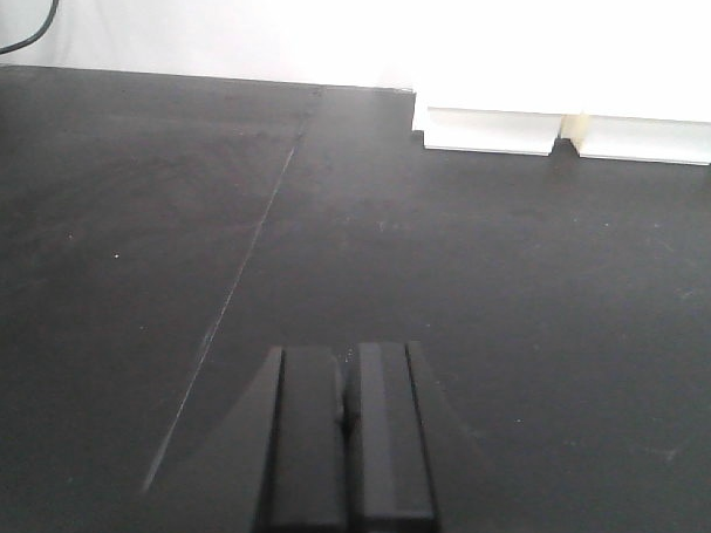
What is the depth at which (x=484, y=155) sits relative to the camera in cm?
59.6

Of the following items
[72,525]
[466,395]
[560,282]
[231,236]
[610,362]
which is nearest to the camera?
[72,525]

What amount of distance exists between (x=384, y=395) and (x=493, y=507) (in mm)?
28

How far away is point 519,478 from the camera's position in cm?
28.0

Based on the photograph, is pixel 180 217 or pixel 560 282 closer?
pixel 560 282

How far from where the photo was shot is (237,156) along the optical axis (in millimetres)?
570

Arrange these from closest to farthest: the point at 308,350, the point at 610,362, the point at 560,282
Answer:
the point at 308,350 < the point at 610,362 < the point at 560,282

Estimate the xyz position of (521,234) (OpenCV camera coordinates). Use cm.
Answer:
(13.3, -2.5, 46.6)

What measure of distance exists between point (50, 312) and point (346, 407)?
32.8 cm

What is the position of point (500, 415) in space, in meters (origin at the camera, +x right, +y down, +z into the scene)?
(0.076, 0.078, 0.311)

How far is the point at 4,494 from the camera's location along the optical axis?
26.0 cm

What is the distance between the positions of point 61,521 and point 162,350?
0.107 meters

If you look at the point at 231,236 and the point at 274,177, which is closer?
the point at 231,236

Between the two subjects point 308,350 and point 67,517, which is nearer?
point 308,350

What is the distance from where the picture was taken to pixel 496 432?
0.991 feet

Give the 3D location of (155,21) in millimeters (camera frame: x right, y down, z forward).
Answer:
(-267, -326, 758)

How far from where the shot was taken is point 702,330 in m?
0.379

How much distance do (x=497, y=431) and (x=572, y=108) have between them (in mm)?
367

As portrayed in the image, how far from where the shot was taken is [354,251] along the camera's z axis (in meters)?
0.435

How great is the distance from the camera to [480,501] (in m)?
0.070

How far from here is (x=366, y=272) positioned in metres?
0.413

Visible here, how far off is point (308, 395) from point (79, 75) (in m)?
0.807

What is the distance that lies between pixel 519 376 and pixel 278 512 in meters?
0.283
